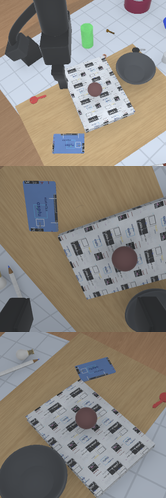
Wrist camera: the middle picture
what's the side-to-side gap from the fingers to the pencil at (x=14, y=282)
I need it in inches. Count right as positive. -5.7
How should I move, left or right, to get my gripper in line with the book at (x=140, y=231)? right
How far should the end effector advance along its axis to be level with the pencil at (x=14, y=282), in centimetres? 21.3
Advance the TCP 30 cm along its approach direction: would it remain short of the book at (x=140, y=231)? No.
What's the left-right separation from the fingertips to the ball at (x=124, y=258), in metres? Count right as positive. +0.064
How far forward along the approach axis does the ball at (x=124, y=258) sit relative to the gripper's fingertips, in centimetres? 15.5
